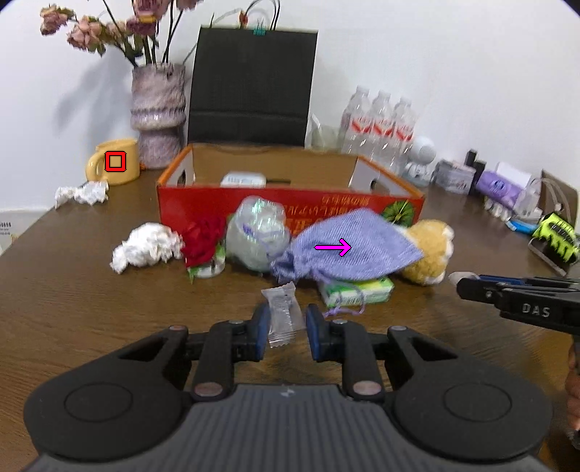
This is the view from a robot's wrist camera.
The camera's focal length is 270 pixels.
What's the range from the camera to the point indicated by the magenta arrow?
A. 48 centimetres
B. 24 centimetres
B
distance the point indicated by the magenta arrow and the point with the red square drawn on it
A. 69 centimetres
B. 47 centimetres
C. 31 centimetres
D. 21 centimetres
B
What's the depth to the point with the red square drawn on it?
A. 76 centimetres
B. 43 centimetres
B
